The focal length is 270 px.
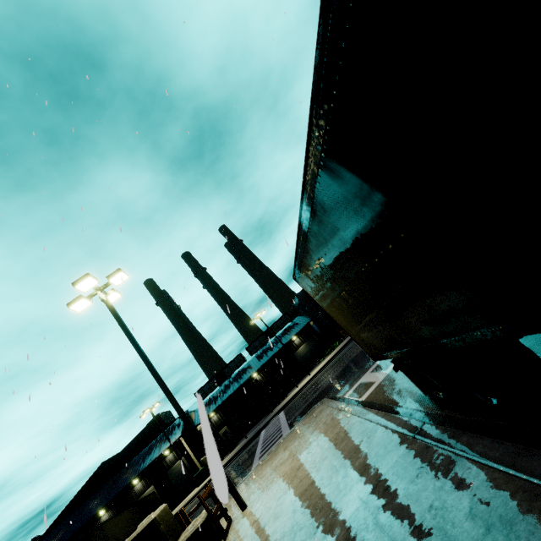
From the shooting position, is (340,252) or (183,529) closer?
(340,252)

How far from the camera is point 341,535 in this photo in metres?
3.83

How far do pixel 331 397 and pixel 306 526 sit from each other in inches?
352

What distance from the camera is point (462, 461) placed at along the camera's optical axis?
3197mm

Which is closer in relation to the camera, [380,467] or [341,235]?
[341,235]

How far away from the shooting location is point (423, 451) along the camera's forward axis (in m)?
3.93

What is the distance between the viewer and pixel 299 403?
21547 millimetres

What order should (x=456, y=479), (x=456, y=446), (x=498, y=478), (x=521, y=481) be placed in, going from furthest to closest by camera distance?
(x=456, y=446)
(x=456, y=479)
(x=498, y=478)
(x=521, y=481)

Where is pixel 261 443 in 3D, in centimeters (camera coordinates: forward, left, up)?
(2009, 66, -1284)

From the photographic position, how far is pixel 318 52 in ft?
7.38

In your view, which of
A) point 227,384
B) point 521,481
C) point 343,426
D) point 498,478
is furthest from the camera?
point 227,384

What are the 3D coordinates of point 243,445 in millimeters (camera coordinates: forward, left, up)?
(26266, 2586, -17032)

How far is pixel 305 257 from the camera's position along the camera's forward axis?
5555 millimetres

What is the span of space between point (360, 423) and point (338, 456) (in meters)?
1.02

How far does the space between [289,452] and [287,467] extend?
1.50 m

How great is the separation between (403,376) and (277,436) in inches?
473

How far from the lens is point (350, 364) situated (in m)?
17.5

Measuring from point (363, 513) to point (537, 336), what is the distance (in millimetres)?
3998

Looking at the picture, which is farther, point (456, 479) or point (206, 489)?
point (206, 489)

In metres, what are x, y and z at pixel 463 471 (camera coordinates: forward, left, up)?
(3.08, -2.20, -2.28)

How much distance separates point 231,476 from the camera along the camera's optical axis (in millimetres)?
18609

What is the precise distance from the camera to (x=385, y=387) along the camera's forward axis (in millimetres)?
8453

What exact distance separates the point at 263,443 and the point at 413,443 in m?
18.2
